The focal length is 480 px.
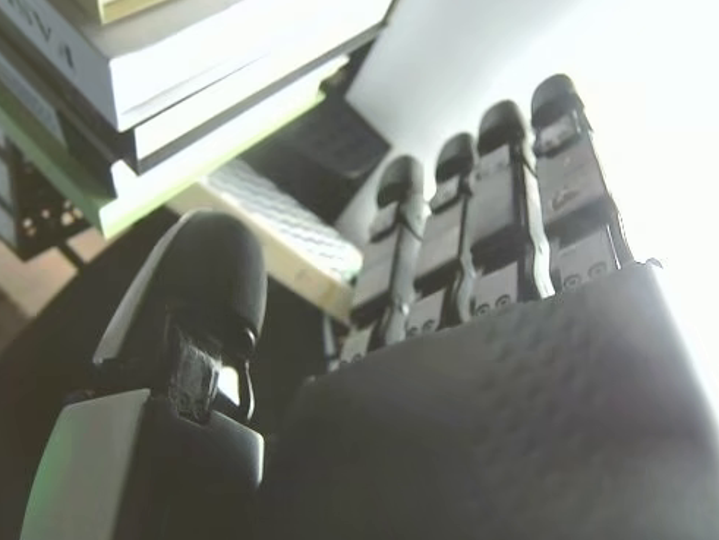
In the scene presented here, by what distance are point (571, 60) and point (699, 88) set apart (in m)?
0.086

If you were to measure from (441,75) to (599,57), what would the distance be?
131 millimetres

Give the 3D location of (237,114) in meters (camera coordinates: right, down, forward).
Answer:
(-0.054, -0.070, 0.221)

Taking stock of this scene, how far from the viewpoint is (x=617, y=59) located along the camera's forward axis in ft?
1.049

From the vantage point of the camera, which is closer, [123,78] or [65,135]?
[123,78]

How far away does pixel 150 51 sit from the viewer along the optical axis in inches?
5.75

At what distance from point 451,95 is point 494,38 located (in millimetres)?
65

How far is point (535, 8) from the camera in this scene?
12.99 inches

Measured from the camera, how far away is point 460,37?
378 millimetres

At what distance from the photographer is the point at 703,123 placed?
314 mm

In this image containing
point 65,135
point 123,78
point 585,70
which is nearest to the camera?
point 123,78

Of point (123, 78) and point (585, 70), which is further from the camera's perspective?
point (585, 70)

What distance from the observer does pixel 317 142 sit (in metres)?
0.458

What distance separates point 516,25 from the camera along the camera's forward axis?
1.134ft

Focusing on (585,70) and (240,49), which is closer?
(240,49)

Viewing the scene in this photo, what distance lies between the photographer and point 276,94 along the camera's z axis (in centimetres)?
23.7

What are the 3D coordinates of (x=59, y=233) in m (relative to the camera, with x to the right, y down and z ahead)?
(-0.308, -0.038, 0.520)

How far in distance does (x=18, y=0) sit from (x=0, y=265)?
74.94 inches

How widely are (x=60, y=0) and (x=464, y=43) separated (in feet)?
1.022

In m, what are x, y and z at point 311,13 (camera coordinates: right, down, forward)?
(-0.020, -0.107, 0.204)

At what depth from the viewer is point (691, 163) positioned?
33.5 cm

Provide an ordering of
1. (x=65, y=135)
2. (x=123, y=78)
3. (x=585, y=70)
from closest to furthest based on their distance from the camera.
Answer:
(x=123, y=78)
(x=65, y=135)
(x=585, y=70)
